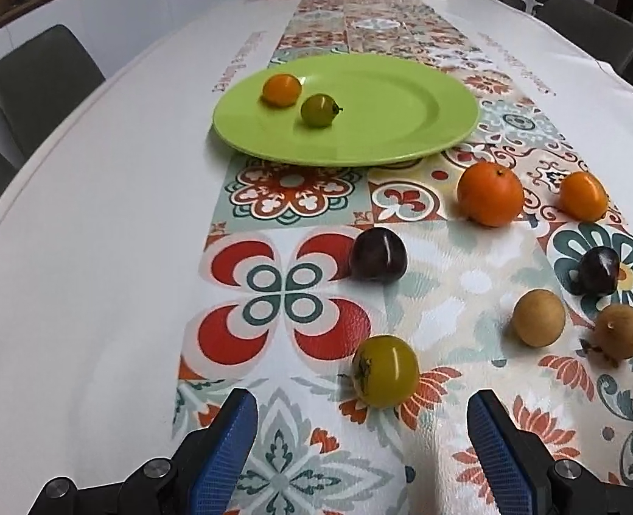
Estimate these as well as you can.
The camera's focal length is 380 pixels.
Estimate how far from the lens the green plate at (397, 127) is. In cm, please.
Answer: 28 centimeters, roughly.
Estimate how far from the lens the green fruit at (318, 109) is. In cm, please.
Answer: 27 centimeters, roughly.
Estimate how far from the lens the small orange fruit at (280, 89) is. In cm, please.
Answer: 30 centimeters, roughly.
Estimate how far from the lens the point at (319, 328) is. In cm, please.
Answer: 17 centimeters, roughly.
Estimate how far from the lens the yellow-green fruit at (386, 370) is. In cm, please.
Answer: 13 centimeters, roughly.
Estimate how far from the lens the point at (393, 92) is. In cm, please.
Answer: 32 centimeters, roughly.
